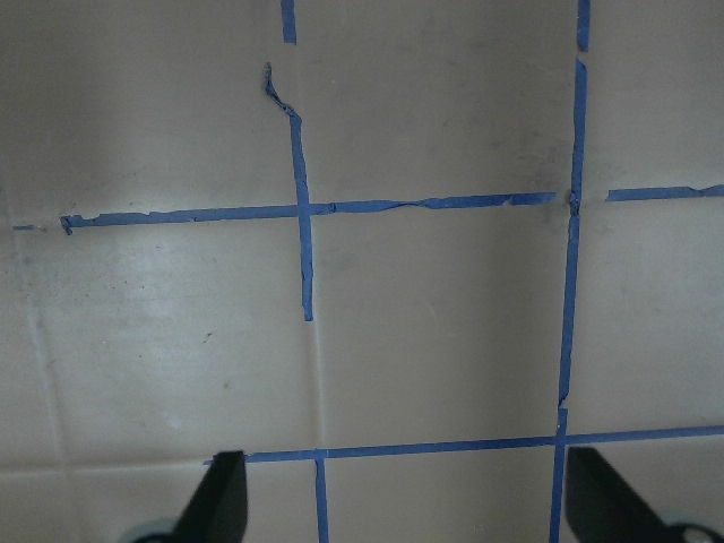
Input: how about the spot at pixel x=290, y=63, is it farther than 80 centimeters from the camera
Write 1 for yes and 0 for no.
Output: 0
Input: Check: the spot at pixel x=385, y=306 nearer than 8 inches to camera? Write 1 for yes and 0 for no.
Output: 0
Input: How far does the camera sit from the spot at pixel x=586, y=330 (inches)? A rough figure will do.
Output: That's 19 inches.
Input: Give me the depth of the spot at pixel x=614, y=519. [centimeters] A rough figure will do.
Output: Its depth is about 12 centimeters.
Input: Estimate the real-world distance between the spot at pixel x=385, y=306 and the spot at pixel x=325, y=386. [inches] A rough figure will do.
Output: 4 inches
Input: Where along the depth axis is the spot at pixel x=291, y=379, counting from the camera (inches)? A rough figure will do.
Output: 19 inches from the camera.
